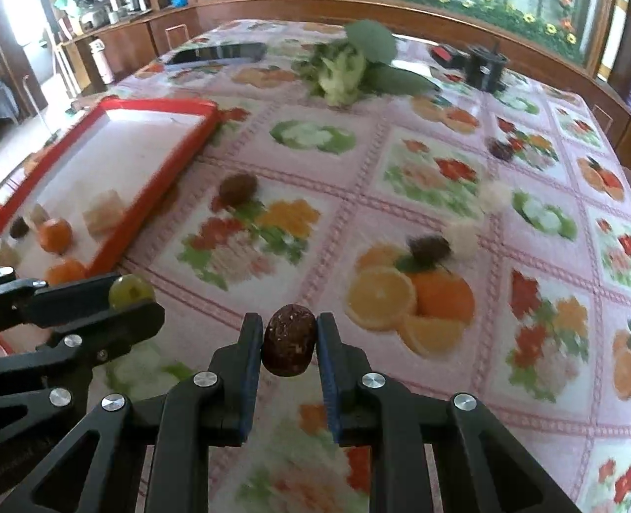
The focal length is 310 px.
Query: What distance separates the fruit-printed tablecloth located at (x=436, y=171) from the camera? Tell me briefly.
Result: Estimated at 253 millimetres.
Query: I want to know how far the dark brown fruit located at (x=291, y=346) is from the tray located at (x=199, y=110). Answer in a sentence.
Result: It comes to 274 millimetres.
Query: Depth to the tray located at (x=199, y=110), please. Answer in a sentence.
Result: I'd estimate 276 millimetres.
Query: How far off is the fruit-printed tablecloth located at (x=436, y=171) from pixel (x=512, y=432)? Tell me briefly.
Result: 218 millimetres or so.
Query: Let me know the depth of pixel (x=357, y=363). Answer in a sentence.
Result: The depth is 92 millimetres.
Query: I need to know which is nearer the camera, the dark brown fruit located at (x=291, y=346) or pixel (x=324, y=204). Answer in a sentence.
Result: The dark brown fruit located at (x=291, y=346) is closest.
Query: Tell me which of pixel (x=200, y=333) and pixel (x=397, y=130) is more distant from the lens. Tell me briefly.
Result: Pixel (x=397, y=130), I'd say.
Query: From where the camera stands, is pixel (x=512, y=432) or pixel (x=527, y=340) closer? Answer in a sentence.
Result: Pixel (x=512, y=432) is closest.
